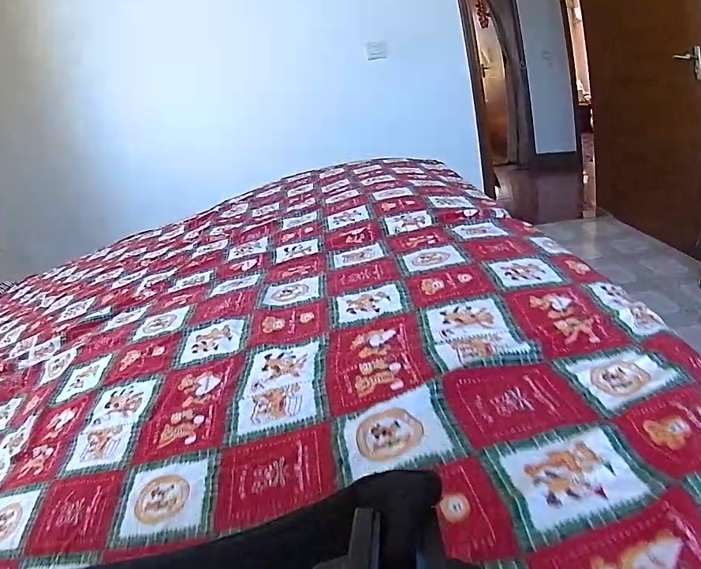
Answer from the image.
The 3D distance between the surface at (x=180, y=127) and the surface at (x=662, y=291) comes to 6.8 feet.
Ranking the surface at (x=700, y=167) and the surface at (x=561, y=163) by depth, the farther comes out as the surface at (x=561, y=163).
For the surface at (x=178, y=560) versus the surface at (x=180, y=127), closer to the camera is the surface at (x=178, y=560).
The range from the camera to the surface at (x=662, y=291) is 5.3 feet.
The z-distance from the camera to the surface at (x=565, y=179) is 11.5 feet.
